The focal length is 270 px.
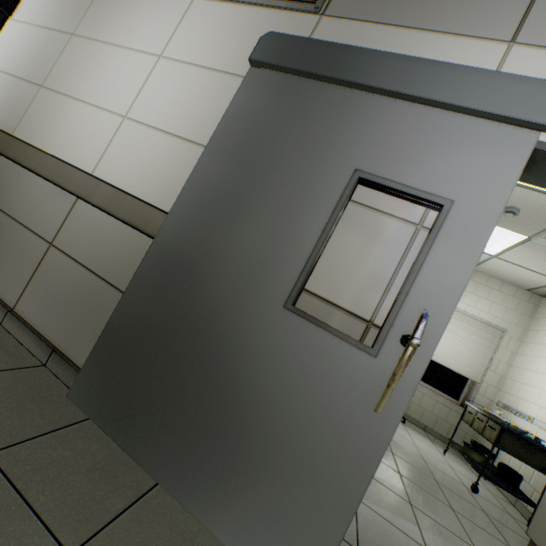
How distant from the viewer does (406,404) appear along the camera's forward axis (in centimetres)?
106

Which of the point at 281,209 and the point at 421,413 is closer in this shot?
the point at 281,209

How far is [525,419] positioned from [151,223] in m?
5.66

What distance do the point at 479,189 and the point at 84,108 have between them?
8.45 ft

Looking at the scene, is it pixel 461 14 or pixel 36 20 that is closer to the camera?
pixel 461 14

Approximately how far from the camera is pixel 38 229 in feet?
6.22

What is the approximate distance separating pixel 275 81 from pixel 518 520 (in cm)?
513

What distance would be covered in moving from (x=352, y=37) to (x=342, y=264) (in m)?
1.31

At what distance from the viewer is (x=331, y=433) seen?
1111 mm

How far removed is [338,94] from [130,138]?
1.37m

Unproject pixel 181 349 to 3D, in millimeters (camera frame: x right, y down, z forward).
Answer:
(-456, 379, 1356)

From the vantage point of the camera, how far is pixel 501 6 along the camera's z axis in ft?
4.43

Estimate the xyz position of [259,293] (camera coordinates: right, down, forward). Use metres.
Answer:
(-0.06, 0.10, 1.31)

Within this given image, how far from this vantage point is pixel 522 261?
4352mm

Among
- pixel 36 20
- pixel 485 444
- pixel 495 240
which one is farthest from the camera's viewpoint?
pixel 485 444

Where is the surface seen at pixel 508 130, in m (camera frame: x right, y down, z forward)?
(1.00, -0.61, 1.16)

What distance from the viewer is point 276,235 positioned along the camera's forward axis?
1341 millimetres

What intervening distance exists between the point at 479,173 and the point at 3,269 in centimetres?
289

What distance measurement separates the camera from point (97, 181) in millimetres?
1773

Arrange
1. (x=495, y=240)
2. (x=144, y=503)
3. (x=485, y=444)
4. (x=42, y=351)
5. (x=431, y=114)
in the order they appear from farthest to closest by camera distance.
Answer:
(x=485, y=444) > (x=495, y=240) > (x=42, y=351) > (x=431, y=114) > (x=144, y=503)

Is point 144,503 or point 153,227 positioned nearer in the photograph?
point 144,503

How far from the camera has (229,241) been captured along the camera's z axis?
140 cm

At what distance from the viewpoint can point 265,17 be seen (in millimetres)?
1733
